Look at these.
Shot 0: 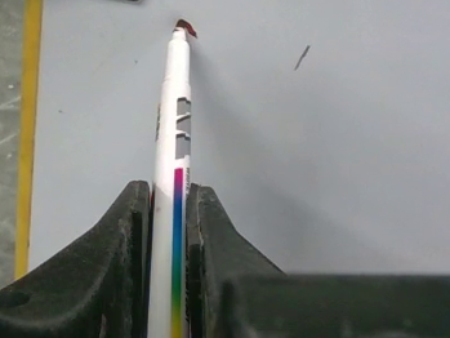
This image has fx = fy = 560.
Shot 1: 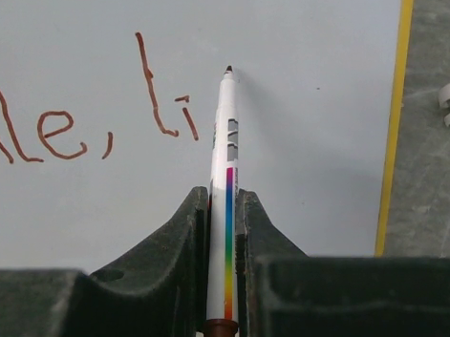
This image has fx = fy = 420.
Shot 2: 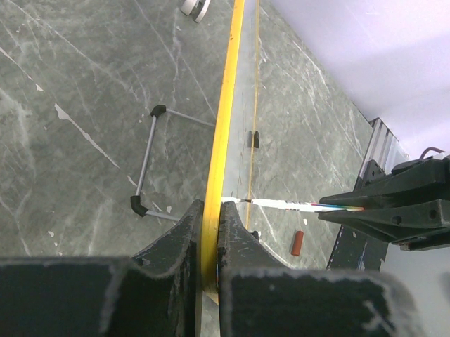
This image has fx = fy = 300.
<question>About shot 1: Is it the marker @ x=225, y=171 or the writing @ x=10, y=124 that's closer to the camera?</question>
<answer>the marker</answer>
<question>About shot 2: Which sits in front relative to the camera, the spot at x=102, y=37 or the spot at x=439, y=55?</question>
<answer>the spot at x=102, y=37</answer>
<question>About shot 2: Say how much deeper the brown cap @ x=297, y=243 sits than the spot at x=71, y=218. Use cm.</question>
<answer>16.1 cm</answer>
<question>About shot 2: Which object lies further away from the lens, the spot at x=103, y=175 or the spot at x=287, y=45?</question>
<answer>the spot at x=287, y=45</answer>
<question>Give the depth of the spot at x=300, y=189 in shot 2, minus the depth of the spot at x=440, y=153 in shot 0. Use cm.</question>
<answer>26.3 cm</answer>
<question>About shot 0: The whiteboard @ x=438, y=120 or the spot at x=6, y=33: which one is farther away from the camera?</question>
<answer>the spot at x=6, y=33</answer>
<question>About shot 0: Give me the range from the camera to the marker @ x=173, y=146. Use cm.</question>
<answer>15.4 cm</answer>
